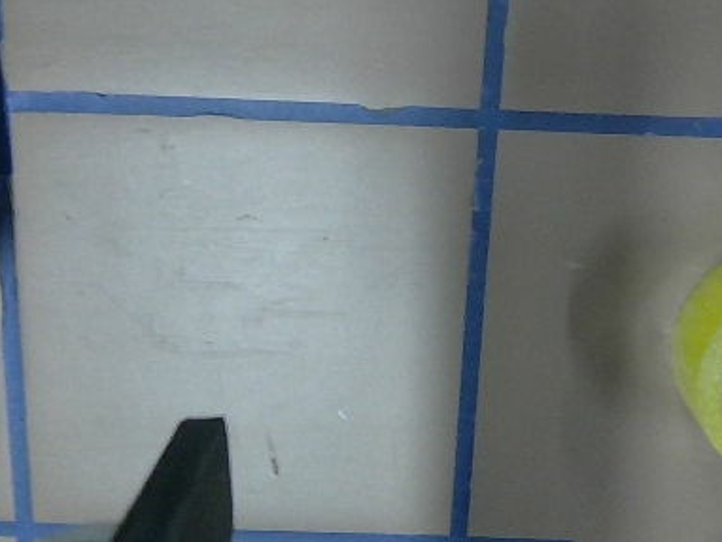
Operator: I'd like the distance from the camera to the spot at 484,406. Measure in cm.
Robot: 46.5 cm.
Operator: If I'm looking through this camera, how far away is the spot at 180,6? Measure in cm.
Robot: 41.5 cm.
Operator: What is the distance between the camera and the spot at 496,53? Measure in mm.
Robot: 411 mm.
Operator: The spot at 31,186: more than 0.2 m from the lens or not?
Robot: Yes.
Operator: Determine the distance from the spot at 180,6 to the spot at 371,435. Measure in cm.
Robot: 23.7 cm.
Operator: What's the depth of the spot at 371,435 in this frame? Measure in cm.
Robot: 47.4 cm.
